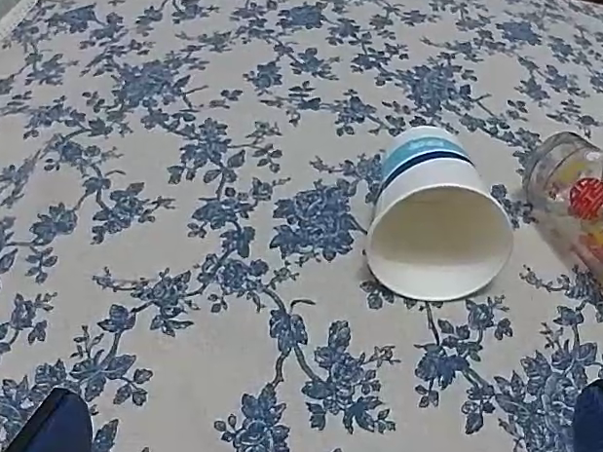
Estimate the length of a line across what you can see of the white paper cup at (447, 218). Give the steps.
Real size ≈ 6.9 cm
Edges: (374, 203), (512, 232)
Size in the image = √((512 - 374)² + (232 - 203)²) = 141 px
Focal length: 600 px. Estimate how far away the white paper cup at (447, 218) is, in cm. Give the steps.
Depth = focal length · real size / size in the image = 600 · 6.9 / 141 = 29.4 cm
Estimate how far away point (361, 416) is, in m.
0.253
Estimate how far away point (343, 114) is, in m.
0.437
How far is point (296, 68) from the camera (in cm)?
48.7
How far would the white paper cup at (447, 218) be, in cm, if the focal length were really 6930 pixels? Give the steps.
Depth = focal length · real size / size in the image = 6930 · 6.9 / 141 = 339.1 cm
